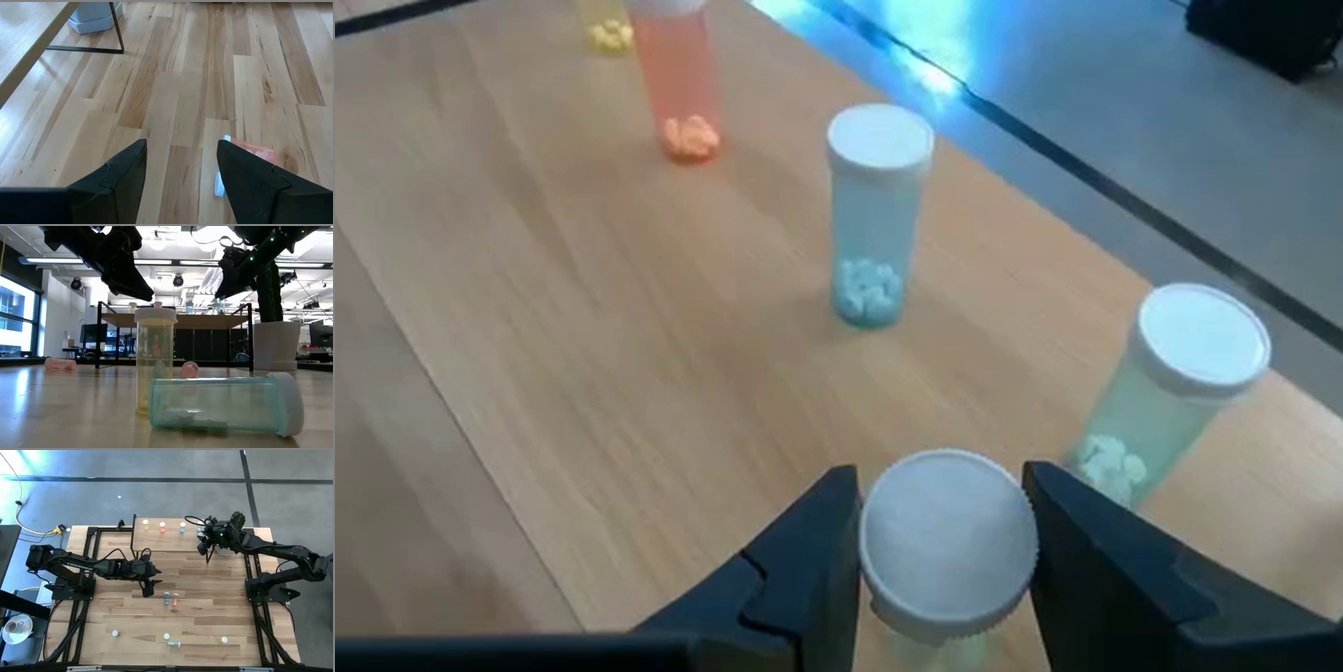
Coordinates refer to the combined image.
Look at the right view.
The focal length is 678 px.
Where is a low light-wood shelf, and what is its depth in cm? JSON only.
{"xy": [515, 357], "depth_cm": 19.3}
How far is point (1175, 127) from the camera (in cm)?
205.9
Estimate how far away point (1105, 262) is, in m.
0.232
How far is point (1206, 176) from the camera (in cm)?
193.1
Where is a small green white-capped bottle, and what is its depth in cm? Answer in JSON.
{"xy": [946, 564], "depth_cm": 9.2}
